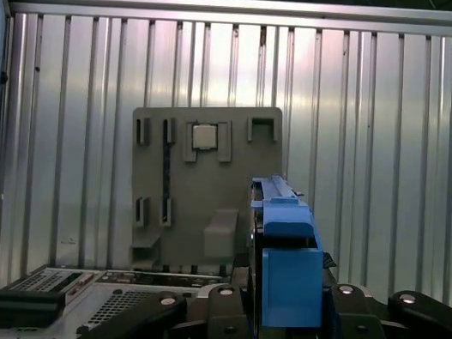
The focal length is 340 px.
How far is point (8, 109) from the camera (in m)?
0.48
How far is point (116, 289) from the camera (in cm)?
40.5
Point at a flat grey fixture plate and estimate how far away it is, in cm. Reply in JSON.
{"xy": [209, 176], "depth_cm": 47.2}
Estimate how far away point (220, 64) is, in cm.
48.7
